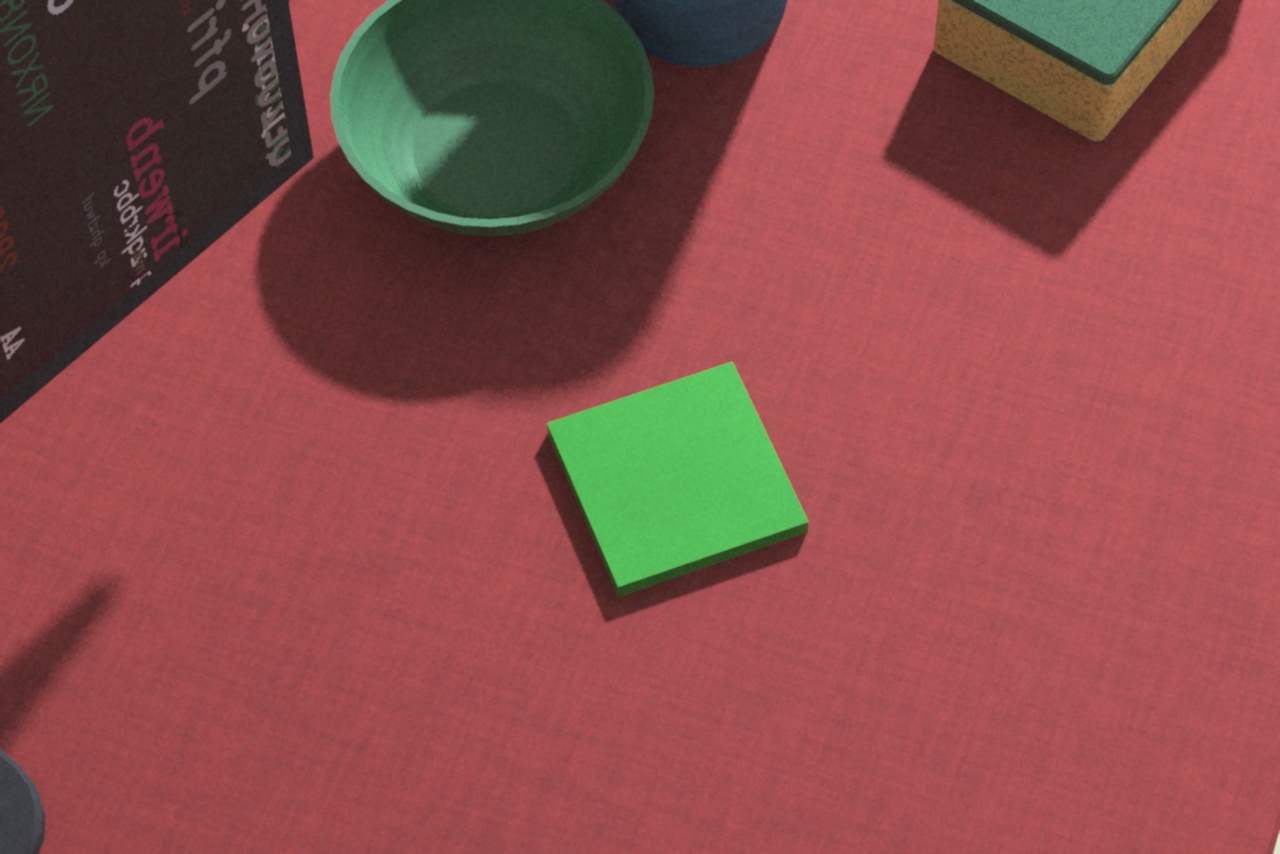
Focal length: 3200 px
How much distance separates the camera from the tile located at <676, 478>? Answer in a sentence. Answer: It's roughly 1044 millimetres from the lens.
How much distance separates the camera from the bowl located at <492, 108>? Answer in a sentence. Answer: It's roughly 1126 millimetres from the lens.
How much distance separates the camera from the spot at <664, 490>? Answer in a sentence. Answer: It's roughly 1041 millimetres from the lens.
